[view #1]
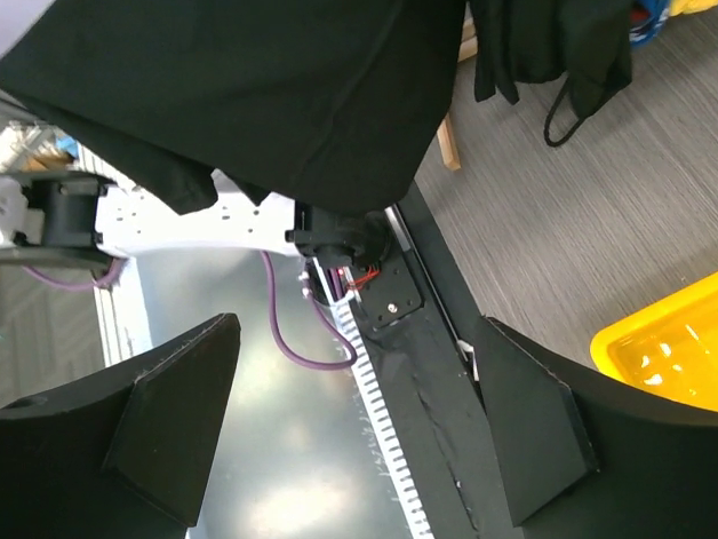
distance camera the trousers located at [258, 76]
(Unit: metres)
0.260

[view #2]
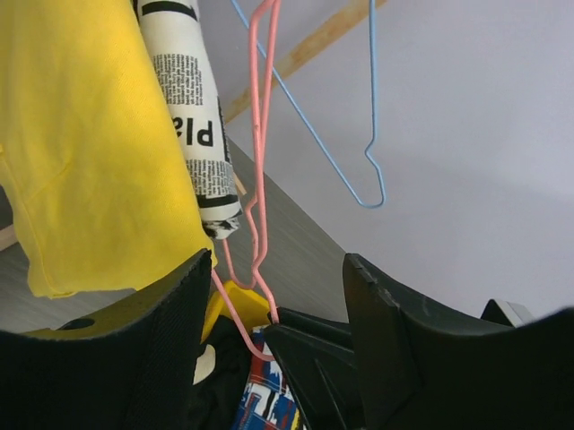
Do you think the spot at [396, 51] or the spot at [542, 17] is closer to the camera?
spot at [542, 17]

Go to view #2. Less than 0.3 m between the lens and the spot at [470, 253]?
no

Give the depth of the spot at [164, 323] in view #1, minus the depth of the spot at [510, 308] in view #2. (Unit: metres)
0.493

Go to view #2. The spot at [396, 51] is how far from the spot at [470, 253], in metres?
0.434

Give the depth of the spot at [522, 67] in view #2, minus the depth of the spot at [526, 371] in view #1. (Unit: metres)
0.312

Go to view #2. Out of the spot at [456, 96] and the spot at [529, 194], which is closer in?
spot at [456, 96]

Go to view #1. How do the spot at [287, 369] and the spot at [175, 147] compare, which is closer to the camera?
spot at [175, 147]

